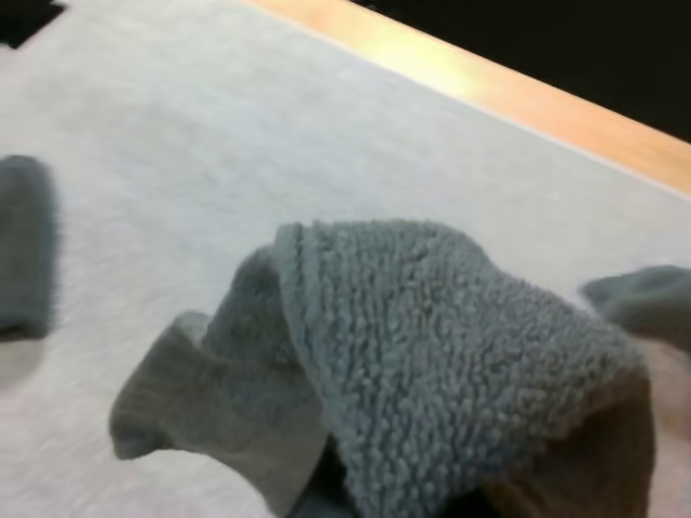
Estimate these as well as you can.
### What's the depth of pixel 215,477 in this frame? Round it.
17 inches.

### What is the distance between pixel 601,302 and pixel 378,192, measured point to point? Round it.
7 inches.

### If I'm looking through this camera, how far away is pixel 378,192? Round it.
21 inches.

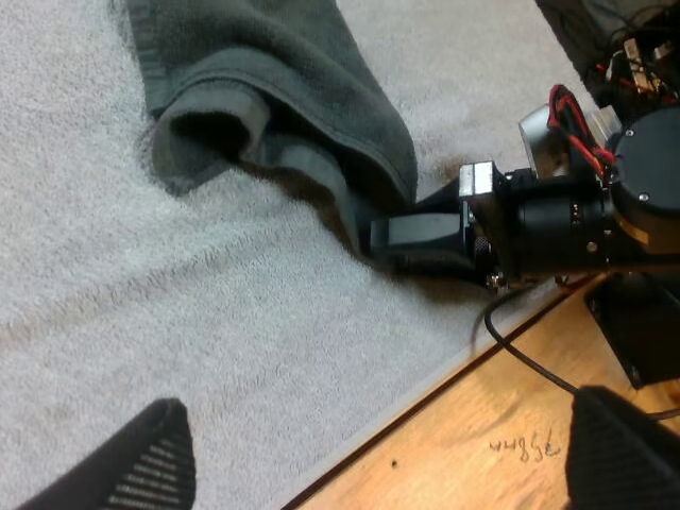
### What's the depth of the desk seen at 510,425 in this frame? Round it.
19 inches.

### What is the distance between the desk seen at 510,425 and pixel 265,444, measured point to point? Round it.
8 inches.

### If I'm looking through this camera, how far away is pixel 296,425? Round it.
15 inches.

